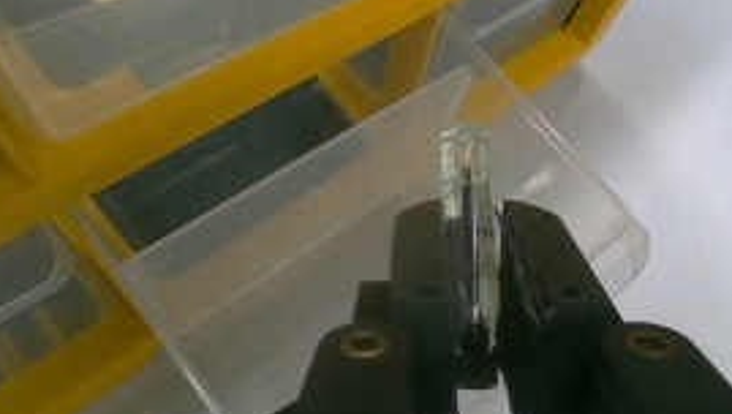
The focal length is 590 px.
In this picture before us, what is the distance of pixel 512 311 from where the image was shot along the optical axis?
3.26 inches

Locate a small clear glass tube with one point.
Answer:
(463, 216)

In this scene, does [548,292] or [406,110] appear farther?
[406,110]

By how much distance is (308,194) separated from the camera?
181 millimetres

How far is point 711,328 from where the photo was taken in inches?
10.25

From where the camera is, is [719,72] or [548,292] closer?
[548,292]

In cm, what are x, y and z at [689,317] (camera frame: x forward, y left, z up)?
(26.1, -15.0, -5.1)

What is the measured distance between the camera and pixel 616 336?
2.78 inches

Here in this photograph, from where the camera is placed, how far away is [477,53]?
0.176 meters

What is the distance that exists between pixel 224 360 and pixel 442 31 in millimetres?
145

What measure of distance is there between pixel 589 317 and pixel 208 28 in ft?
0.343

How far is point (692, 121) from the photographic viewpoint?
31.2 cm

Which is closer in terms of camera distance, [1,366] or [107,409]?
[1,366]

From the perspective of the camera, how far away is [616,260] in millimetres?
153

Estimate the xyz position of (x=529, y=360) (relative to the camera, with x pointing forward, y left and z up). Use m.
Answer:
(0.077, -0.022, -0.021)

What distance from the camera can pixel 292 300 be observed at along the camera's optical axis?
24.2 centimetres

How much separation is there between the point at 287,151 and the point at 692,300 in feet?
0.657

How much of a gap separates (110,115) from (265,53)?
3.9cm
